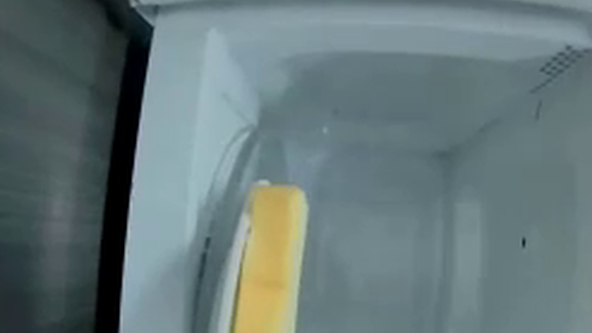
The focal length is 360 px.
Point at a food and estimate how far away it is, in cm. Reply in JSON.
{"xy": [267, 305], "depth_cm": 12.3}
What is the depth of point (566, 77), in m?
0.144
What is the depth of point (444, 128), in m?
0.272
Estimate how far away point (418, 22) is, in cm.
13.5
